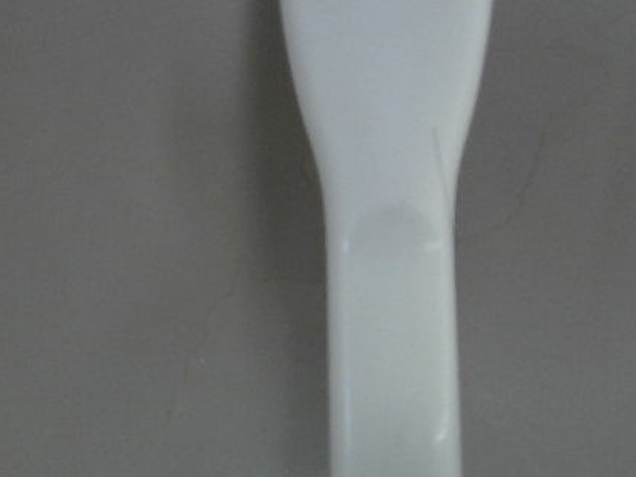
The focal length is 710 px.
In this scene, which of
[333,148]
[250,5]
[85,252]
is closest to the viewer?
[333,148]

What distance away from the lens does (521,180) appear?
247 millimetres

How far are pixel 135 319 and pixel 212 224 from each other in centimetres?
4.8

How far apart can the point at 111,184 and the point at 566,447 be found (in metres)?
0.19

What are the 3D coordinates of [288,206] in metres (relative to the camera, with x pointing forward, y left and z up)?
(0.256, 0.011, 0.012)

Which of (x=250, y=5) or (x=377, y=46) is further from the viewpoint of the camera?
(x=250, y=5)

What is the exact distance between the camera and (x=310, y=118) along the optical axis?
0.15 m

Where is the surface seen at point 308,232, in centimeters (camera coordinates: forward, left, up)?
(25.7, 0.3, 0.2)

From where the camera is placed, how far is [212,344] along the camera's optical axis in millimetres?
268

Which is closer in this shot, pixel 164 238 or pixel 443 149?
pixel 443 149

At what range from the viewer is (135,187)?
10.26 inches

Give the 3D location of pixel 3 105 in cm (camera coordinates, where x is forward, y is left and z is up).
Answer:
(26.0, 11.5, 4.9)

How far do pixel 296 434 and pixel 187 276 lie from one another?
7.3cm

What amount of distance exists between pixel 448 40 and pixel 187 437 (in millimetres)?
191

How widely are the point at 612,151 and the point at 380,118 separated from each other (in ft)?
0.43

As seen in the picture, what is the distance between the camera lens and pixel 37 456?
282 millimetres

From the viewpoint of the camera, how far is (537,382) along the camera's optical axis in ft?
0.85

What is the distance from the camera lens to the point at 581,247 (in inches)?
9.80

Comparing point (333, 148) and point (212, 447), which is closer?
point (333, 148)

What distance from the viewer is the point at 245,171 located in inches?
10.07

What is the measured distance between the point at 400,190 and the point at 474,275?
120 mm

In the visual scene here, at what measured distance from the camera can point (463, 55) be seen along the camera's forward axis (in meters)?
0.15

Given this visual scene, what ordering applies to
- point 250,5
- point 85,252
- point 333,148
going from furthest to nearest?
point 85,252
point 250,5
point 333,148
